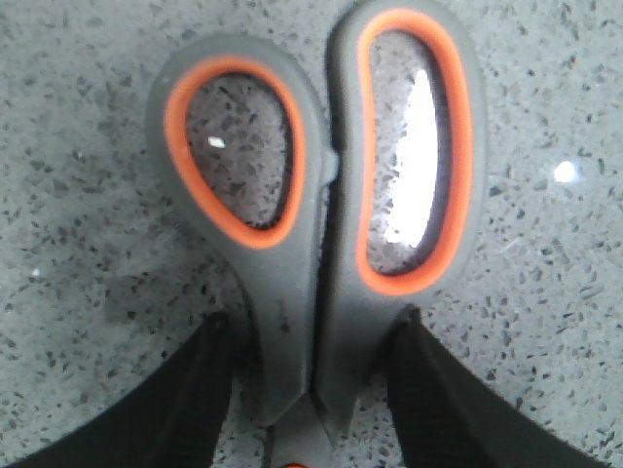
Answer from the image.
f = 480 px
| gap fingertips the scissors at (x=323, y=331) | 0.006 m |
